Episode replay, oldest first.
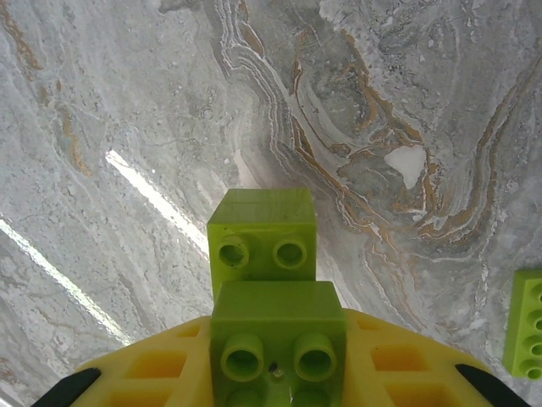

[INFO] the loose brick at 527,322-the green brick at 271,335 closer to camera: The green brick
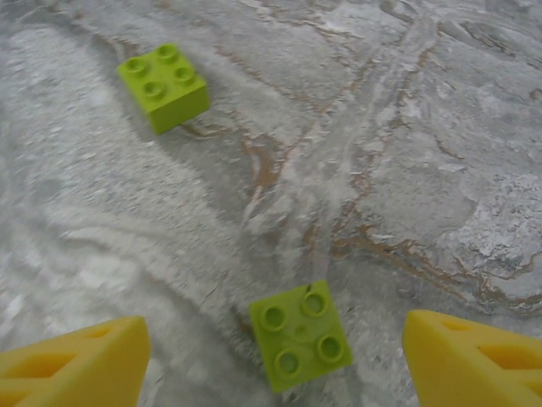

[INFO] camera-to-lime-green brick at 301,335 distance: 12 cm
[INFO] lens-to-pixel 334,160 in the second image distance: 17 cm
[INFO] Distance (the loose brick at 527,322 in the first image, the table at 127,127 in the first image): 23 cm
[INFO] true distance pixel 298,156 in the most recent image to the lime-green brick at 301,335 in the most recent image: 9 cm
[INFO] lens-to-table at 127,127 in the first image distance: 16 cm
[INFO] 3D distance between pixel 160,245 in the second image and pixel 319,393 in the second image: 9 cm
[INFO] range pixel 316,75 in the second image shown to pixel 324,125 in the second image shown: 3 cm
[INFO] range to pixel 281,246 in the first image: 9 cm
